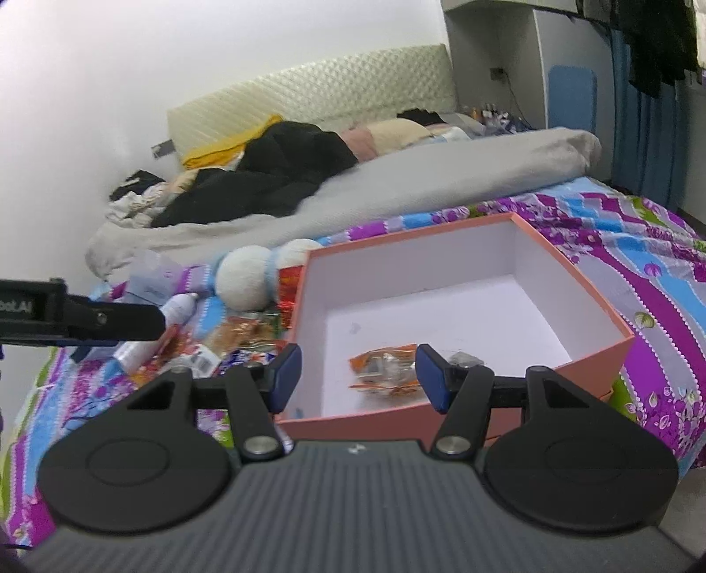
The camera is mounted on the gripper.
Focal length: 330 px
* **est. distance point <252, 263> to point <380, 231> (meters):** 0.26
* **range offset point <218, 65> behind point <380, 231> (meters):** 0.95
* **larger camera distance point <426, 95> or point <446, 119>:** point <426, 95>
